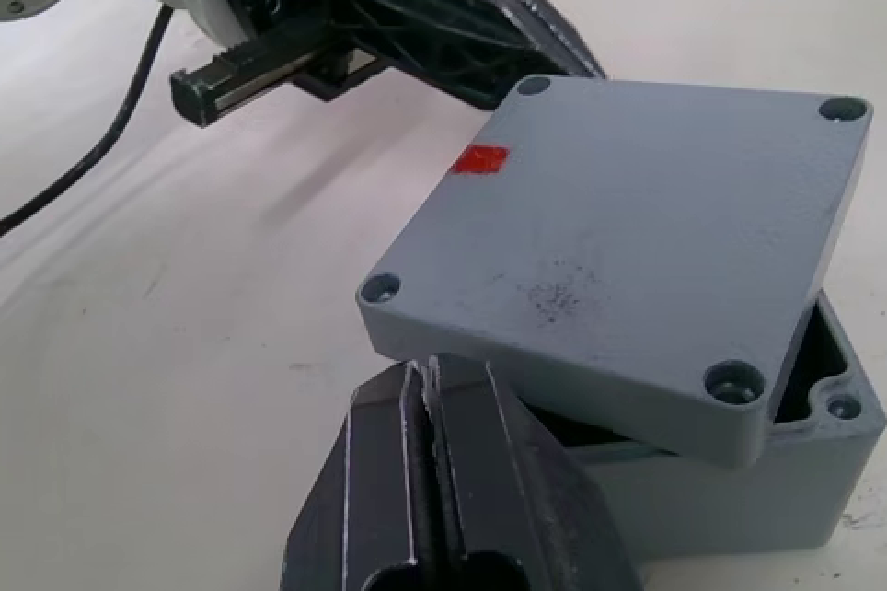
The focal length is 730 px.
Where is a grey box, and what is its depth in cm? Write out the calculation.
Pixel: (628, 254)
Edge pixels: (456, 172), (815, 293)
Size in pixels = sqrt((815 - 456)^2 + (293 - 172)^2) = 379 px
Actual size: about 6.2 cm
Depth = focal length * actual size / size in pixels = 730 * 6.2 / 379 = 11.9 cm
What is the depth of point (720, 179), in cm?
11.8
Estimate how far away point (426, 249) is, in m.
0.122
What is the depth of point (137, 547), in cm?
16.4
